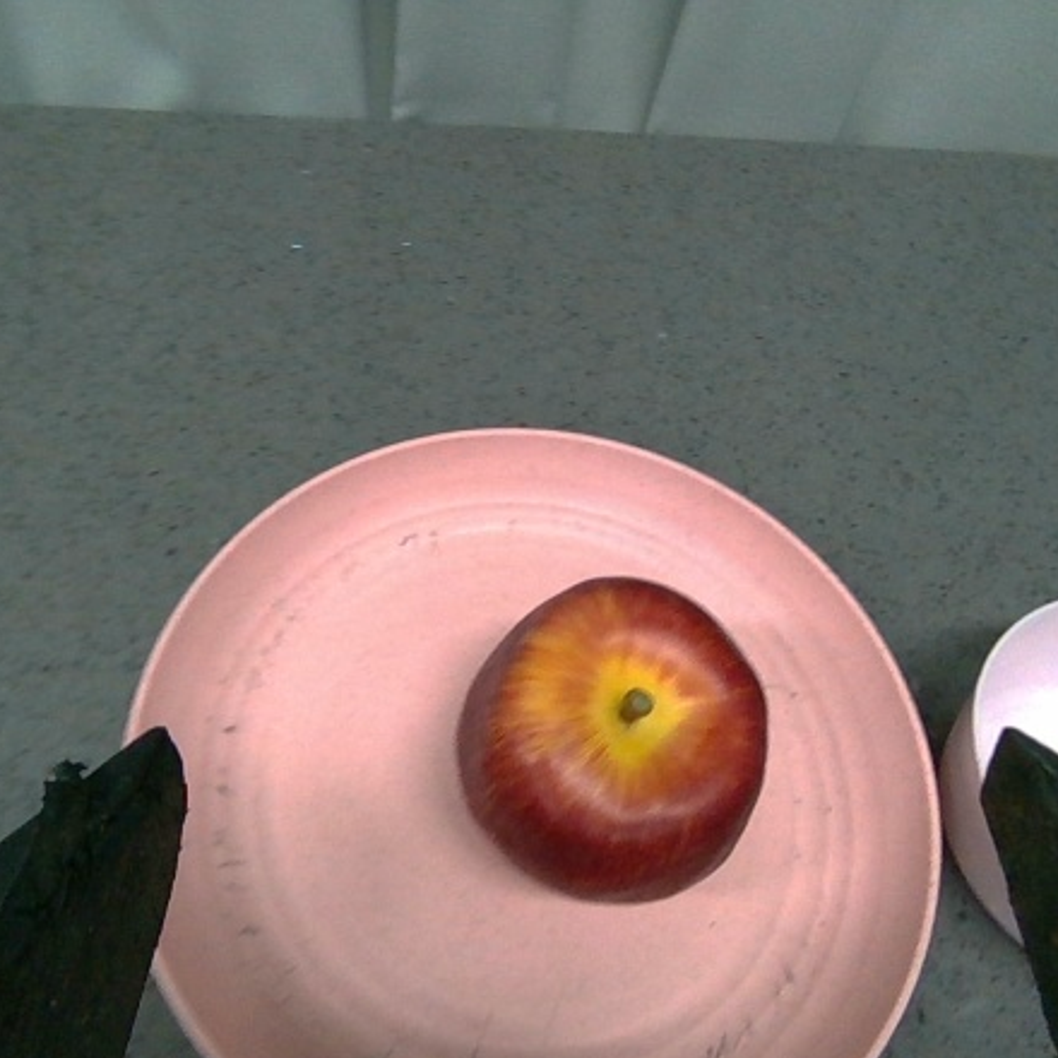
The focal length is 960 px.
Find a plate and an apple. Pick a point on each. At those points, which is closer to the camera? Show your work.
Plate: pixel (381, 984), depth ≈ 25.2 cm
Apple: pixel (616, 717), depth ≈ 22.2 cm
Comparison: 22.2 < 25.2
Closer: apple
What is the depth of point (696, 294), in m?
0.414
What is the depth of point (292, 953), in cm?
25.3
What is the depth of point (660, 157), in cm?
46.3
